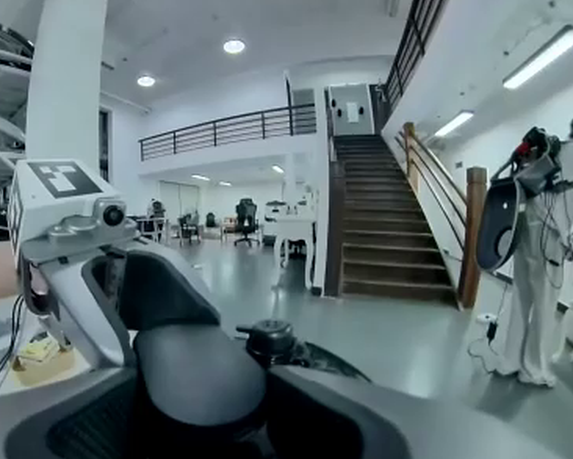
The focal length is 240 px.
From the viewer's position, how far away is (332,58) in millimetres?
5949

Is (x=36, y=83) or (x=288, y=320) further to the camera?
(x=288, y=320)

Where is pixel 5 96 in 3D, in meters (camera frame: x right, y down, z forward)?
(-1.379, -0.800, 0.582)

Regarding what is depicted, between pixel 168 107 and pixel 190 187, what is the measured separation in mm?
2748

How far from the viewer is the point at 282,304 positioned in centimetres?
217.1

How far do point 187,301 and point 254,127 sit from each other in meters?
6.89

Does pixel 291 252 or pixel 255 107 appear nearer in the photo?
pixel 291 252

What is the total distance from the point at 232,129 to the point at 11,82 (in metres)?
6.31

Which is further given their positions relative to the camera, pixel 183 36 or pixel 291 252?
pixel 183 36

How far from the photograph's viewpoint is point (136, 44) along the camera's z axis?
4246 millimetres

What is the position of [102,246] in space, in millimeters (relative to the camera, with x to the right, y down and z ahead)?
(-137, 11, 141)

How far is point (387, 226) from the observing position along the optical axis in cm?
326.6

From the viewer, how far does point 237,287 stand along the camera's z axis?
2557mm

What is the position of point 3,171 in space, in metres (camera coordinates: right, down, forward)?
(-1.444, -0.376, 0.656)

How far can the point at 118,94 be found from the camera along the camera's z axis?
5474 mm

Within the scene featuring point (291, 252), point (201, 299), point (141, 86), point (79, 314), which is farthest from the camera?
point (141, 86)

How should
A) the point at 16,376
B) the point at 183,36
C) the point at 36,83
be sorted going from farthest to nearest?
the point at 183,36 → the point at 36,83 → the point at 16,376

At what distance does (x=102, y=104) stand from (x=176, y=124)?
2375mm

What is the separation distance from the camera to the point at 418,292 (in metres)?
2.43

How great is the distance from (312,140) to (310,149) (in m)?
0.24

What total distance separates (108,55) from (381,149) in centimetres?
667.3

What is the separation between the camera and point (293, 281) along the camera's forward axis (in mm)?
2903

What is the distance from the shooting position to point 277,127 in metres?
6.41
